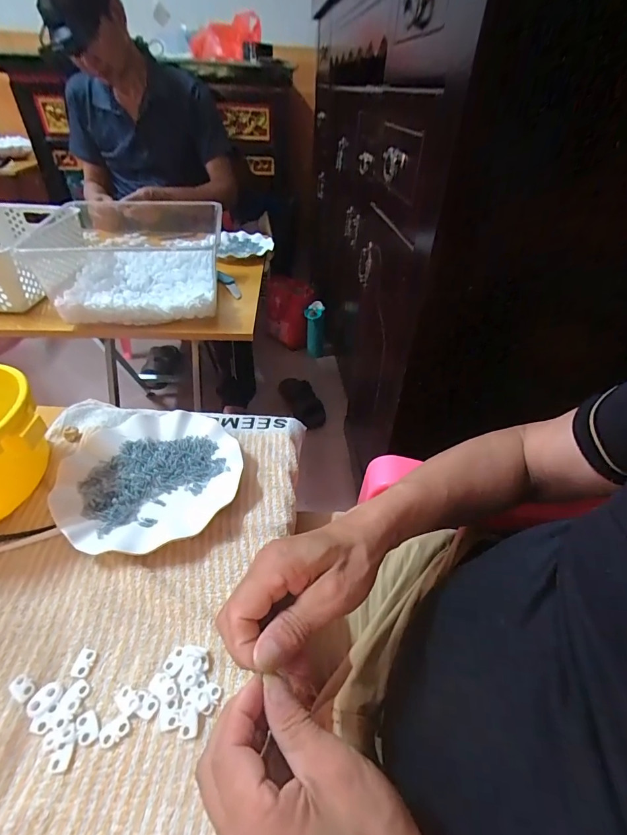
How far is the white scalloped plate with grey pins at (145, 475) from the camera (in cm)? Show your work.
Edges: (54, 484), (239, 484)
Real size ≈ 19.9 cm
Size in the image = 239 - 54 = 185 px
Focal length ≈ 390 px
Depth = focal length * real size / size in the image = 390 * 19.9 / 185 = 42.0 cm
